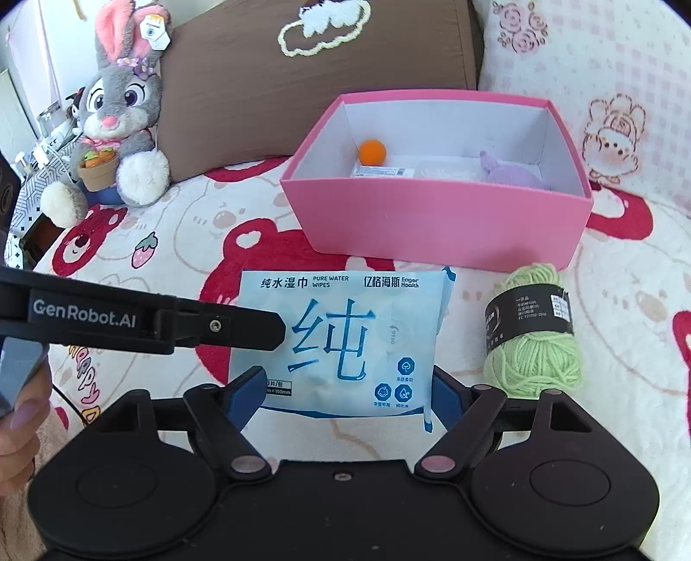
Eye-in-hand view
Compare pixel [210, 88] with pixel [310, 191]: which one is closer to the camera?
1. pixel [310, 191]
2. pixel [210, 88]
1
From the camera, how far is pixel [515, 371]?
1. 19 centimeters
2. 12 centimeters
1
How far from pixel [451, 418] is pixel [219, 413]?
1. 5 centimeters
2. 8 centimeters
2
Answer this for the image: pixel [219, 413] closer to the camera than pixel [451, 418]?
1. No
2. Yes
2
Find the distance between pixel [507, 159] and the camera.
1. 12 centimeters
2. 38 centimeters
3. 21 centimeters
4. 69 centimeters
2
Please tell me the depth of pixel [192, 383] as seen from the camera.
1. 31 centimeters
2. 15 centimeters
1
